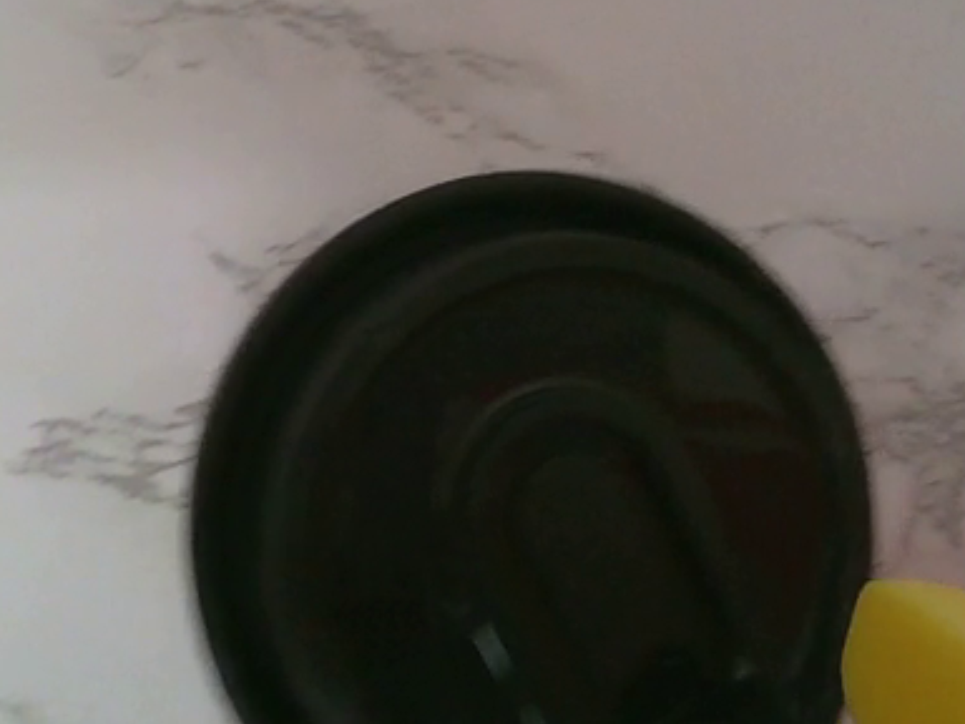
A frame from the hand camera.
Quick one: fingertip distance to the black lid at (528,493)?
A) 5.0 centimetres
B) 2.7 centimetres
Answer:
B
